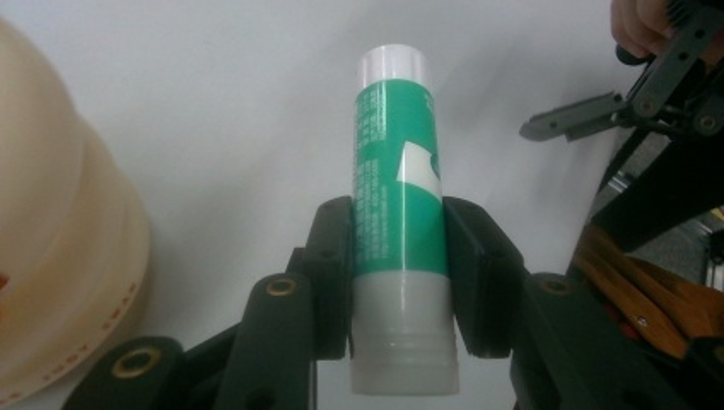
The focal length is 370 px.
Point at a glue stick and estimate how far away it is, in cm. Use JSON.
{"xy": [403, 335], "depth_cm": 7.2}
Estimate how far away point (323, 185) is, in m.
0.20
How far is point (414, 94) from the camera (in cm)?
9.8
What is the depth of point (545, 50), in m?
0.30
